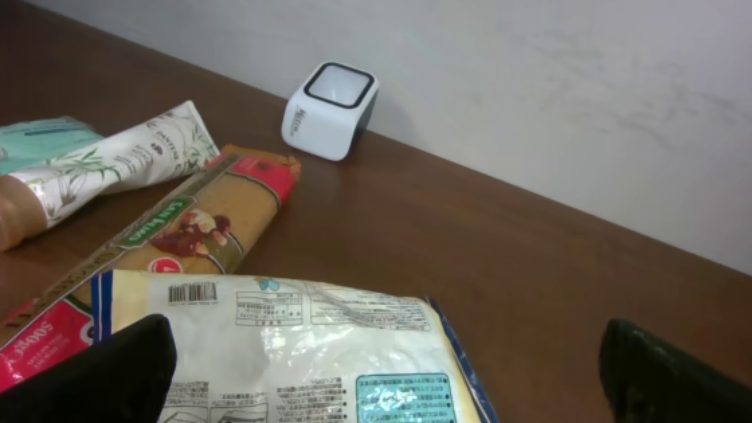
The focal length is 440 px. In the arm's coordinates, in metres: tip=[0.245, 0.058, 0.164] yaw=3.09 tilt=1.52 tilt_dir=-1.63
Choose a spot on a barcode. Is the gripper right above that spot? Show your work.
Barcode: pixel (199, 290)
Where the gripper would land: below the picture
Offset right in the picture ~ -0.081 m
Offset up in the picture ~ 0.123 m
Picture right, in the arm's axes = (cos(yaw), sin(yaw)) = (cos(3.09), sin(3.09)) = (-0.999, 0.052)
Picture up, in the arm's axes = (-sin(yaw), cos(yaw)) = (-0.052, -0.999)
Move = offset right * picture right + offset up * picture up = -0.081 * (-0.999, 0.052) + 0.123 * (-0.052, -0.999) = (0.075, -0.127) m
Goal = tip + move = (0.245, 0.058) + (0.075, -0.127) = (0.320, -0.069) m
Distance to move = sqrt(0.075**2 + (-0.127)**2) = 0.147 m
Lined up (within 0.02 m)? 0.147 >= 0.02, so no
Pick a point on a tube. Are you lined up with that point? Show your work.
Tube: pixel (15, 206)
Where the gripper would land: below the picture
Offset right in the picture ~ -0.228 m
Offset up in the picture ~ 0.181 m
Picture right, in the arm's axes = (cos(yaw), sin(yaw)) = (cos(3.09), sin(3.09)) = (-0.999, 0.052)
Picture up, in the arm's axes = (-sin(yaw), cos(yaw)) = (-0.052, -0.999)
Move = offset right * picture right + offset up * picture up = -0.228 * (-0.999, 0.052) + 0.181 * (-0.052, -0.999) = (0.218, -0.193) m
Goal = tip + move = (0.245, 0.058) + (0.218, -0.193) = (0.463, -0.135) m
Distance to move = sqrt(0.218**2 + (-0.193)**2) = 0.291 m
Lined up (within 0.02 m)? 0.291 >= 0.02, so no
